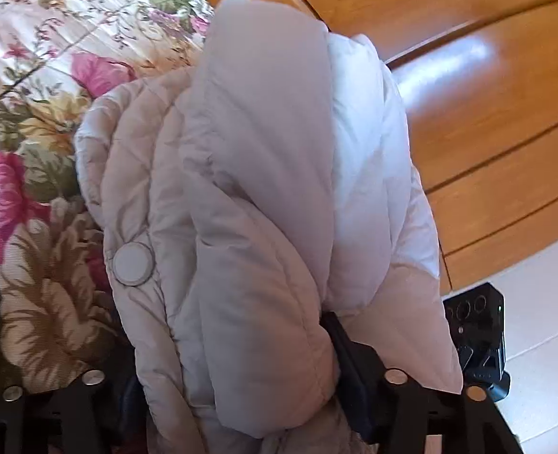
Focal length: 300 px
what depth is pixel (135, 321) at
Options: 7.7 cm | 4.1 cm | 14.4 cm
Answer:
7.7 cm
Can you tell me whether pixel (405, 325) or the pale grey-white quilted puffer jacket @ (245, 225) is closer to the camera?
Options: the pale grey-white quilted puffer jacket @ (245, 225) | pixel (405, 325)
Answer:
the pale grey-white quilted puffer jacket @ (245, 225)
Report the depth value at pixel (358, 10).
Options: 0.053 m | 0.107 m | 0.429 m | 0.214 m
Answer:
0.429 m
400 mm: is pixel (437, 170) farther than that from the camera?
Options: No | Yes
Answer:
Yes
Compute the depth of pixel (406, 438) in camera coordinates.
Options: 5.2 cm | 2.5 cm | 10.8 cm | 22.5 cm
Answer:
5.2 cm
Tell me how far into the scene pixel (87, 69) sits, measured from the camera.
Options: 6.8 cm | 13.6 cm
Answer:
13.6 cm
